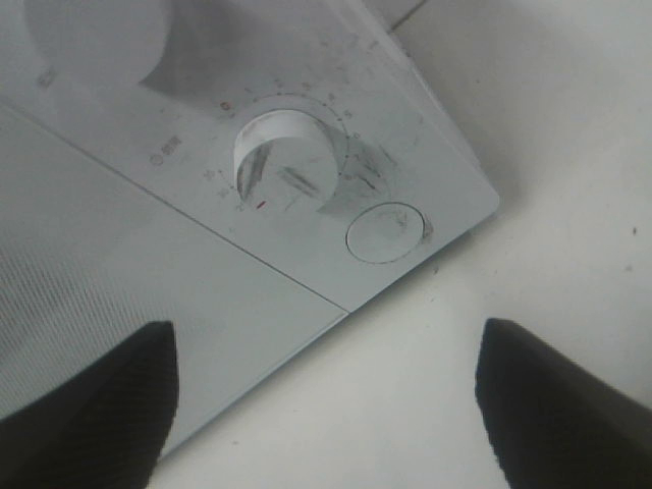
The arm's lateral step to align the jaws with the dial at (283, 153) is 0.5 inches to the left.
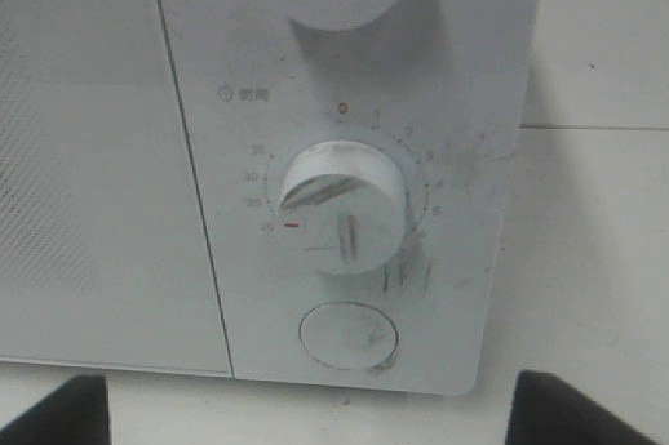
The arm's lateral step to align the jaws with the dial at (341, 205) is 0.4 inches to the right.
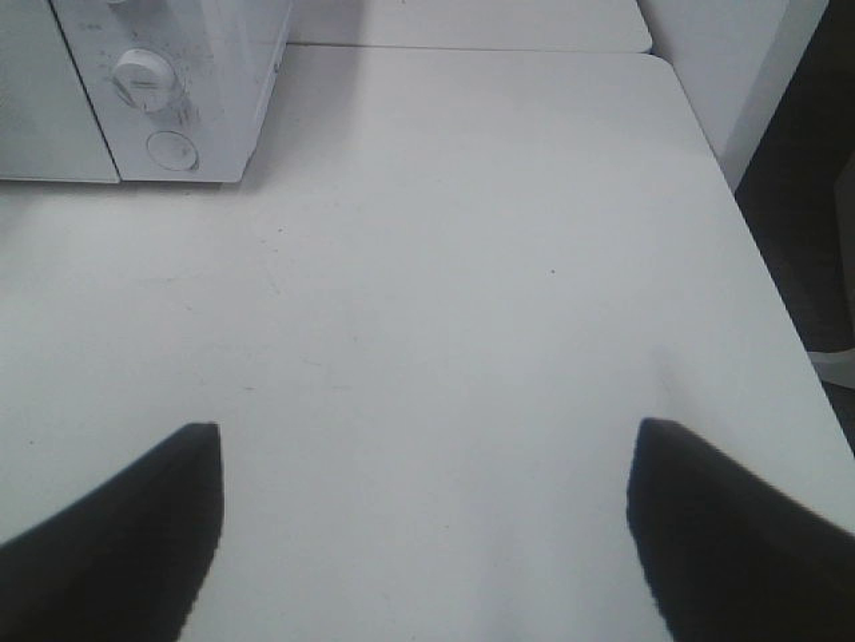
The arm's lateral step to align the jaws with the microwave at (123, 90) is 7.5 inches to the left.
